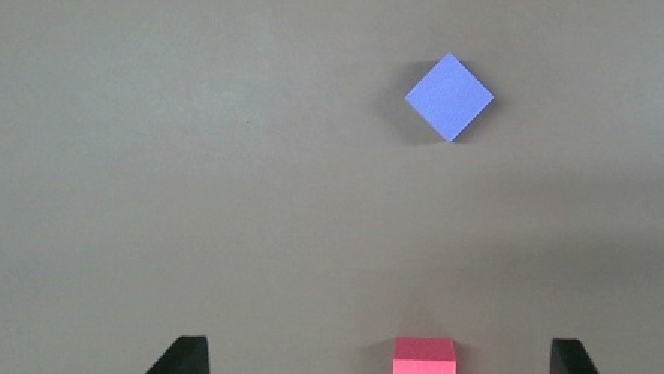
Toward the purple cube at [449, 94], does the pinkish-red cube at [426, 364] need to move up or down in the image?
up
Looking at the gripper camera image, is the purple cube at [449, 94] narrower than 10 centimetres?
yes
Must the purple cube at [449, 94] go left or right to be in the horizontal centre of the picture?
left
